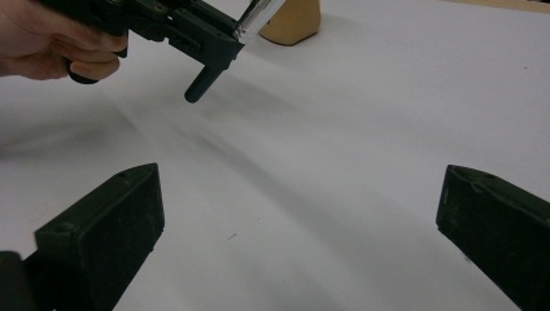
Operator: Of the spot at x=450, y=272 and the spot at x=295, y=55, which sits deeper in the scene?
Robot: The spot at x=295, y=55.
